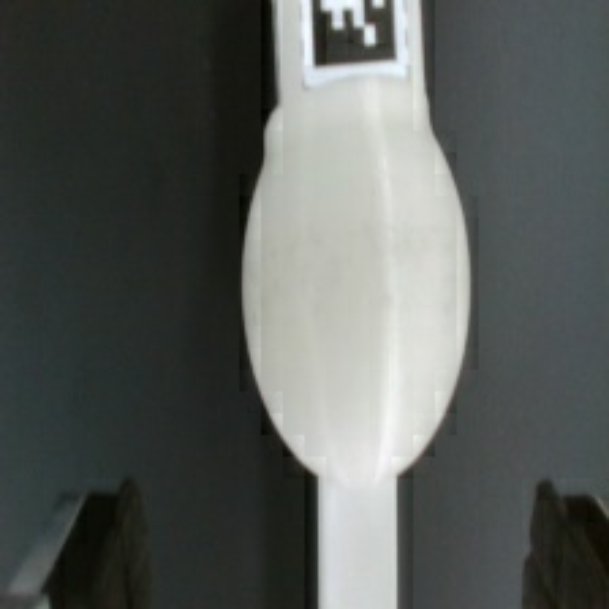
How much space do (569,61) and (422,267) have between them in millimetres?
97

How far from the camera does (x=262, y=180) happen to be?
0.11 metres

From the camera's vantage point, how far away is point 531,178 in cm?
15.1

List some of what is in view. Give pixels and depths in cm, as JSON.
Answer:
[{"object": "bulb", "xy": [354, 300], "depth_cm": 9.1}]

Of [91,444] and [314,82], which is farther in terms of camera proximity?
[91,444]

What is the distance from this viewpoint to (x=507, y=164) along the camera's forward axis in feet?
0.49

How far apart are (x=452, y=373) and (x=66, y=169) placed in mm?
125

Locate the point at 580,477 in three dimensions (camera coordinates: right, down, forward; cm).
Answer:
(9.9, 3.6, 15.7)

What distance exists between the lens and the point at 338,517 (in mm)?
122

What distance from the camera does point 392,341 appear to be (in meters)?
0.09

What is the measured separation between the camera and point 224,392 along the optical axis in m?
0.15

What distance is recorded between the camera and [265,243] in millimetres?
100

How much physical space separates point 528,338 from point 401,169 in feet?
0.28

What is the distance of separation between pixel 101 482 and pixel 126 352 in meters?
0.03

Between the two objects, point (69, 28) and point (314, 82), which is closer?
point (314, 82)

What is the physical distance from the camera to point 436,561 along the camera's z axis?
15.5cm

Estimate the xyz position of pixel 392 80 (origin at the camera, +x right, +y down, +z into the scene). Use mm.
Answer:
(20, -29, 101)
